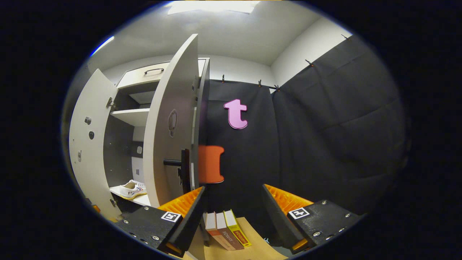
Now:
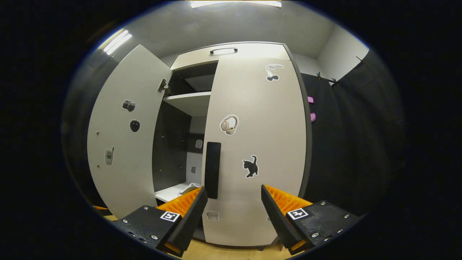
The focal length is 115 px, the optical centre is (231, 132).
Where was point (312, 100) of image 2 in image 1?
[245, 108]
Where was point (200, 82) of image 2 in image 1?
[142, 97]
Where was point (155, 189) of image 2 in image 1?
[109, 185]
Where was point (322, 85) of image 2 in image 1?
[261, 92]
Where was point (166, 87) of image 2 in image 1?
[112, 104]
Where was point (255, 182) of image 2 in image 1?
hidden
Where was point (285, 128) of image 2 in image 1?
hidden
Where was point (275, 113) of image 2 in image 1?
hidden
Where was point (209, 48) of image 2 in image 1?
[146, 68]
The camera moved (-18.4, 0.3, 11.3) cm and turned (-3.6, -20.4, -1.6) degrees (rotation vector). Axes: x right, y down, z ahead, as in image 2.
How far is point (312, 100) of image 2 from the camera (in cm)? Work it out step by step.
Match in image 1: (245, 108)
Lens distortion: too large to triangulate
Depth by eye ≈ 69.5 cm
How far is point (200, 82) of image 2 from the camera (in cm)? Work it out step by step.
Match in image 1: (142, 97)
Lens distortion: too large to triangulate
Depth by eye ≈ 52.4 cm
